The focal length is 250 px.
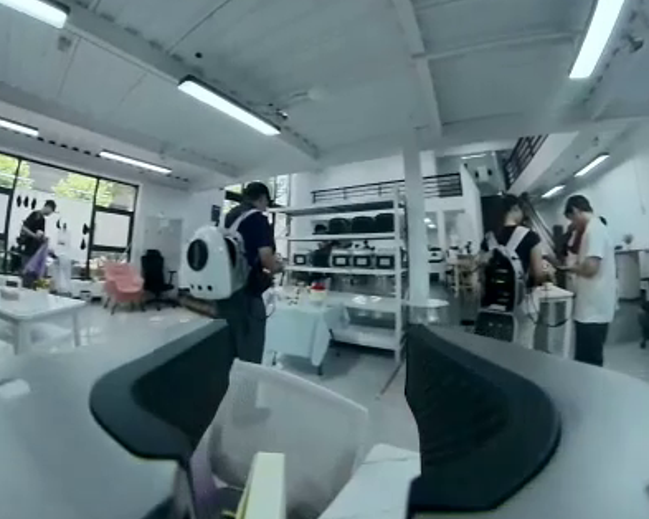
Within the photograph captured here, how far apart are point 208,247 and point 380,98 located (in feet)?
7.664

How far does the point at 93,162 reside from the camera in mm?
3505

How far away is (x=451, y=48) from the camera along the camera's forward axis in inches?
55.61

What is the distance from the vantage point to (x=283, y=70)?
1.875 m

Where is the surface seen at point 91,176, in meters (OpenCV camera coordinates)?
(-4.683, -1.439, 3.666)

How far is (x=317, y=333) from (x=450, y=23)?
9.301ft

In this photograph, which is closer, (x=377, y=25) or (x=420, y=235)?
(x=377, y=25)

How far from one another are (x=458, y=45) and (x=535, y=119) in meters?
1.717

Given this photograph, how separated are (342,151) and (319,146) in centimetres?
37.8

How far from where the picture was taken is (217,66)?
5.738 feet

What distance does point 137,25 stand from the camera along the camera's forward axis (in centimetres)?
110.0

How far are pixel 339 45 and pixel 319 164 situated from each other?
7.359ft

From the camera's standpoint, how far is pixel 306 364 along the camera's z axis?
8.772ft

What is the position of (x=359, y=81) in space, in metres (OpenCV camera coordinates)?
(0.366, -1.724, 2.054)

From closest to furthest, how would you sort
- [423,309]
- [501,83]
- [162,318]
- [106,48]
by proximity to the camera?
[106,48] < [501,83] < [423,309] < [162,318]

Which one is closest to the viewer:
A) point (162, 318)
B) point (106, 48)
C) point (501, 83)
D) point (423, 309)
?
point (106, 48)

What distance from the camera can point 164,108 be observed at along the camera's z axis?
231.9 centimetres

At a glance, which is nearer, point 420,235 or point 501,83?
point 501,83

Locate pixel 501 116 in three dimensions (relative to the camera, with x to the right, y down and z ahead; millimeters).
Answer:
(2291, -1690, 2469)

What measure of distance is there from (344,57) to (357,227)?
1.935 m

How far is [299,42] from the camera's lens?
152.9 centimetres

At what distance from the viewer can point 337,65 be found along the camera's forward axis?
1.820m

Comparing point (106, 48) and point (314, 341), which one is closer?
point (106, 48)
